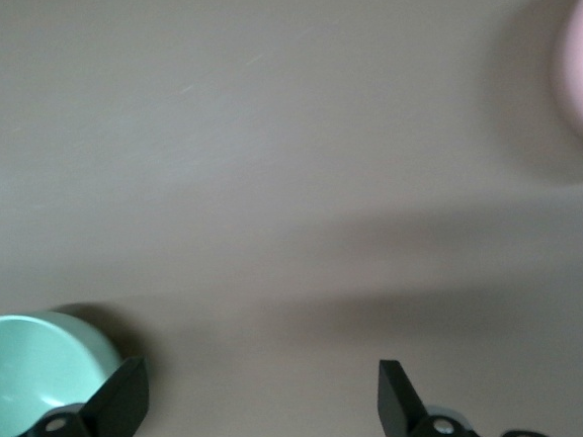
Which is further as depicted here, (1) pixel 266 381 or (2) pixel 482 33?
(1) pixel 266 381

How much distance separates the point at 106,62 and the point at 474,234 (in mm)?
311

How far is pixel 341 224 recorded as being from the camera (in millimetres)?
299

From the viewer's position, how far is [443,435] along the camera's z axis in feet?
0.323

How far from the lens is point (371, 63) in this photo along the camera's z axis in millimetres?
284

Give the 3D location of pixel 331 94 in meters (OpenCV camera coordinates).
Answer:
(0.029, -0.091, 0.290)

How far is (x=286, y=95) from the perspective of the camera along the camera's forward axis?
11.57 inches

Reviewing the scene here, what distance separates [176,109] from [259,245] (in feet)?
0.406

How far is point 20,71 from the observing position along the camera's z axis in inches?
12.52

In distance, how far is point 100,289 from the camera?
1.082ft

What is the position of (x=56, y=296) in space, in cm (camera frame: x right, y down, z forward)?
(-20.3, 6.8, 33.6)

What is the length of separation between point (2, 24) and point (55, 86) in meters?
0.064

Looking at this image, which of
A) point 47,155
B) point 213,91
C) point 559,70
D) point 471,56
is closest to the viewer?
point 559,70

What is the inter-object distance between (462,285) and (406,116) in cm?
13.3

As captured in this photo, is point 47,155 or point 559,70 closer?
point 559,70

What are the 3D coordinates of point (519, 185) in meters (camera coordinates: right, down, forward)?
(0.164, -0.024, 0.279)

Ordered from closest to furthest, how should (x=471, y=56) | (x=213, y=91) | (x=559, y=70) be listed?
(x=559, y=70)
(x=471, y=56)
(x=213, y=91)

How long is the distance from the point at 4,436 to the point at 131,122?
27.6 cm

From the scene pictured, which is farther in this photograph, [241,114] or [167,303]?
[167,303]

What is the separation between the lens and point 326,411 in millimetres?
317

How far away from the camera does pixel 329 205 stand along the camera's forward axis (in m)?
0.299

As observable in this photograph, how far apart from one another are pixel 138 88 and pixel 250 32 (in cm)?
9.8

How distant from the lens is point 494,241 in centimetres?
28.6
